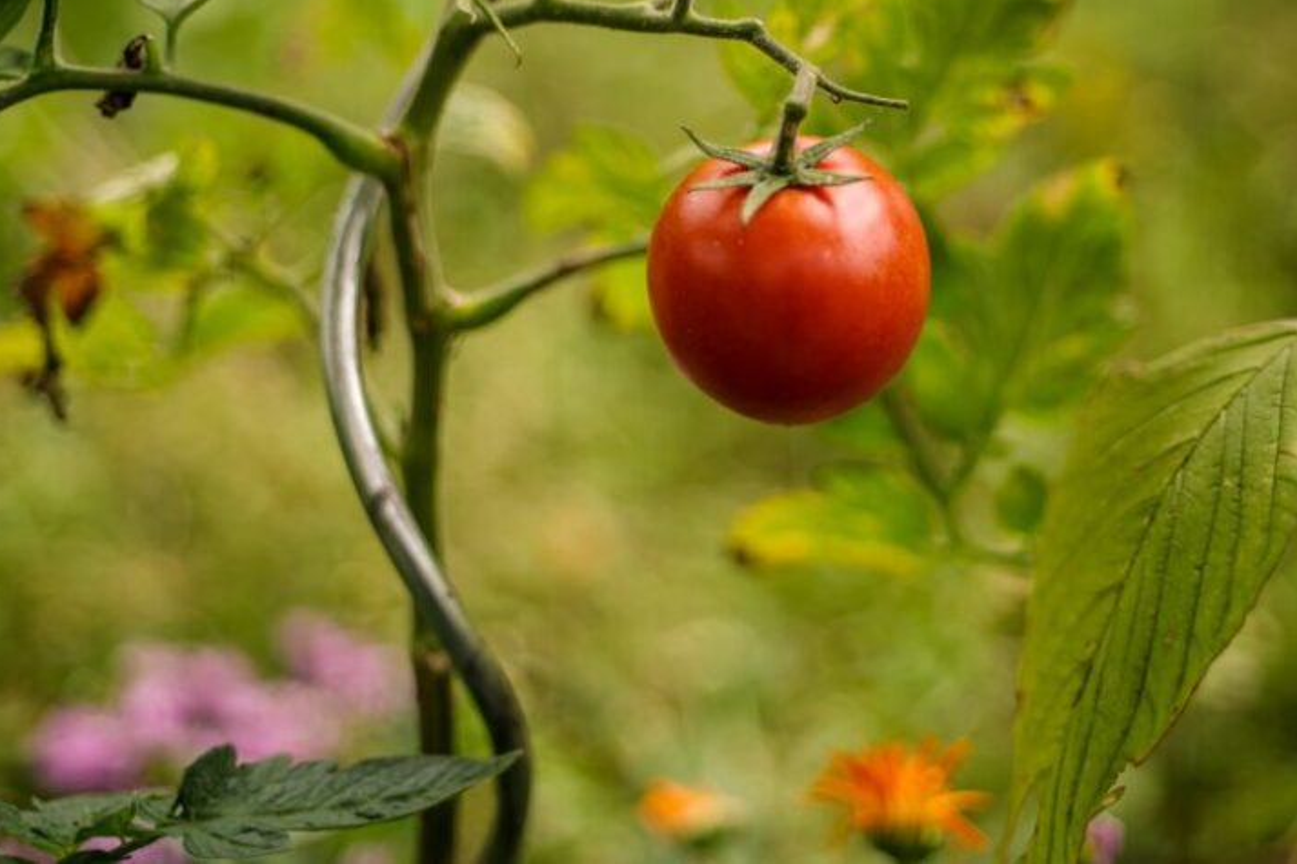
is the red tomato thinner than 4 in across yes
Wider than 3 in? I mean the lime green leaf at (1028,306). no
Is the yellowing leaf at (839,524) more than 2 in in width? no
Please work out how wide the curved green stem at (530,286) is. Answer in inches. 0.2
